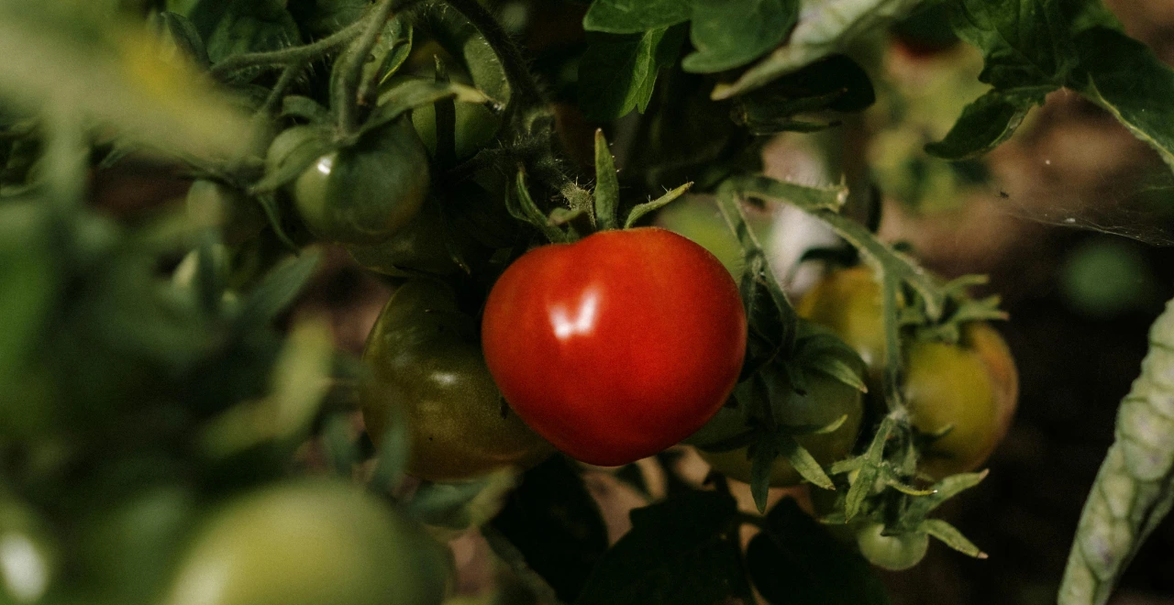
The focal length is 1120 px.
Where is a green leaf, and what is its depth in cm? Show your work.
Location: (807, 95)
Opposite edges: (734, 117), (868, 76)
Apparent span = √((868 − 734)² + (117 − 76)²) = 140 px
Real span ≈ 3.9 cm
Distance from the camera = focal length × real span ÷ apparent span = 1120 × 3.9 ÷ 140 = 31.2 cm
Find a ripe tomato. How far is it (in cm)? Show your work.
Location: (615, 343)
Opposite edges: (486, 352), (745, 331)
Apparent span = √((745 − 486)² + (352 − 331)²) = 260 px
Real span ≈ 5.8 cm
Distance from the camera = focal length × real span ÷ apparent span = 1120 × 5.8 ÷ 260 = 25.0 cm
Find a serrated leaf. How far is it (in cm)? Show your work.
Location: (988, 123)
Opposite edges: (932, 155), (1055, 87)
Apparent span = √((1055 − 932)² + (155 − 87)²) = 141 px
Real span ≈ 3.8 cm
Distance from the camera = focal length × real span ÷ apparent span = 1120 × 3.8 ÷ 141 = 30.2 cm
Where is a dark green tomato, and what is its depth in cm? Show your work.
Location: (441, 390)
Opposite edges: (388, 302), (489, 471)
Apparent span = √((489 − 388)² + (471 − 302)²) = 197 px
Real span ≈ 5.2 cm
Distance from the camera = focal length × real span ÷ apparent span = 1120 × 5.2 ÷ 197 = 29.6 cm
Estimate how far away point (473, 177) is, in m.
0.267
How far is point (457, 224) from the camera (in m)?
0.272
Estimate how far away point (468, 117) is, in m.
0.278
